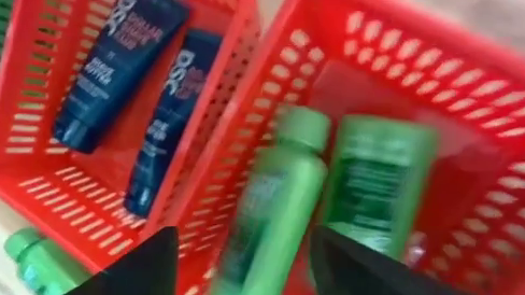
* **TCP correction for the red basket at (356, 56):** Right 5.0 cm, up 5.5 cm.
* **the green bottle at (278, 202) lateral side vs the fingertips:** Right.
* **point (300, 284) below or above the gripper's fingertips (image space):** Below.
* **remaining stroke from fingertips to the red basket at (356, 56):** 6.7 cm.
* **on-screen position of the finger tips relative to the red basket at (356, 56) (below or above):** Below.
